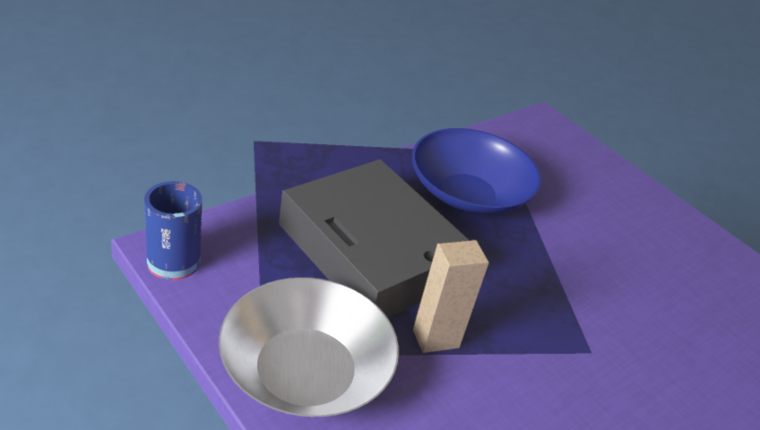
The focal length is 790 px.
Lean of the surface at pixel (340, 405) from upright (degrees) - 46 degrees
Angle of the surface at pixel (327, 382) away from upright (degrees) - 90 degrees
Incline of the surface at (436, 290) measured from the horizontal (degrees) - 90 degrees
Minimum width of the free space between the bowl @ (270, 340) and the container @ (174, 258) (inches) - 3 inches
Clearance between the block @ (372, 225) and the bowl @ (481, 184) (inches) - 1 inch
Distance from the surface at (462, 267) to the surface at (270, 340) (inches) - 8 inches
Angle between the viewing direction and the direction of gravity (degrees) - 51 degrees
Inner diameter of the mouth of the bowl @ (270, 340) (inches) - 6 inches
